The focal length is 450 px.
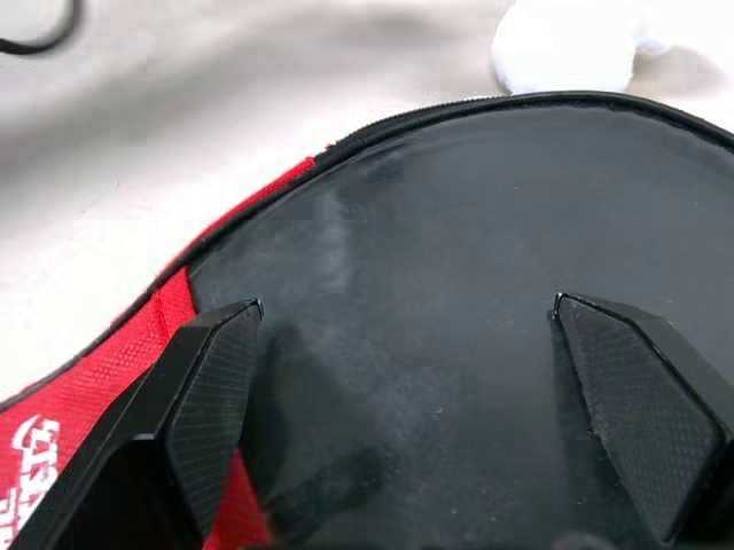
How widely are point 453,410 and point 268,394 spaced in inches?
1.62

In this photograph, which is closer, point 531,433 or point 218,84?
point 531,433

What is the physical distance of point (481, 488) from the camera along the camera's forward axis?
0.090 meters

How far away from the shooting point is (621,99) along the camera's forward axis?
0.443 ft

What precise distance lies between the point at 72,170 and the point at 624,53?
0.215 meters

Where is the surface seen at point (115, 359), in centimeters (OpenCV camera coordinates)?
(-5.7, 2.0, 10.4)

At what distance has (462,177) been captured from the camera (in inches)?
5.05

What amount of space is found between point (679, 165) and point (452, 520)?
117mm

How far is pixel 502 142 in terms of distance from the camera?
0.132 metres

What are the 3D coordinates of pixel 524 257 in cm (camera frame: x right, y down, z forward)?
(4.2, -0.5, 11.6)

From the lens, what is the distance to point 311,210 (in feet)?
0.406

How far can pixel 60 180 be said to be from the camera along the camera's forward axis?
6.90 inches

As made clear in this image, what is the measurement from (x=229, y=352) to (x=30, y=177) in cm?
15.5

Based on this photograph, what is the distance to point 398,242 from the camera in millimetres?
120

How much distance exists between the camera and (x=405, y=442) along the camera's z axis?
0.309ft

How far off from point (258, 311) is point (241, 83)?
0.142m

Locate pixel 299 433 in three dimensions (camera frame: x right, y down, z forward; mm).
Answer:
(-13, 34, 96)

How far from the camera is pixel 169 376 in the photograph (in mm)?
67

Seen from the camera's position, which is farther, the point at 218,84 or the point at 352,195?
the point at 218,84

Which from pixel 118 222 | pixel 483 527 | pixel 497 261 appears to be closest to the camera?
pixel 483 527

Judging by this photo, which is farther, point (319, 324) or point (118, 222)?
point (118, 222)

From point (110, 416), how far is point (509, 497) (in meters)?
0.075

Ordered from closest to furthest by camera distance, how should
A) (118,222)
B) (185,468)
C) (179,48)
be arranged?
(185,468) < (118,222) < (179,48)
